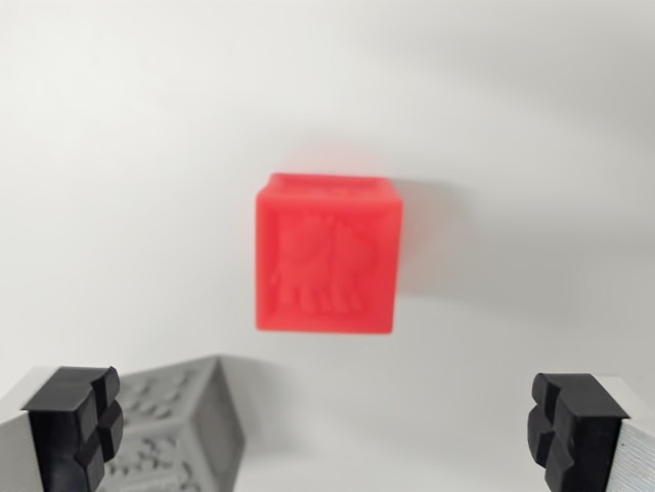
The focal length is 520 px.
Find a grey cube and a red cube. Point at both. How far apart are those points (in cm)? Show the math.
Grey cube: pixel (182, 440), depth ≈ 21.6 cm
Red cube: pixel (329, 230), depth ≈ 19.0 cm
Difference across the image ≈ 10.5 cm
Depth difference = 21.6 − 19.0 = 2.6 cm
Distance = √(difference across the image² + depth difference²) = √(10.5² + 2.6²) = 10.8 cm
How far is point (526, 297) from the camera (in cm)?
25.2
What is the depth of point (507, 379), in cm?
26.5
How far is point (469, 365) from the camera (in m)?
0.263
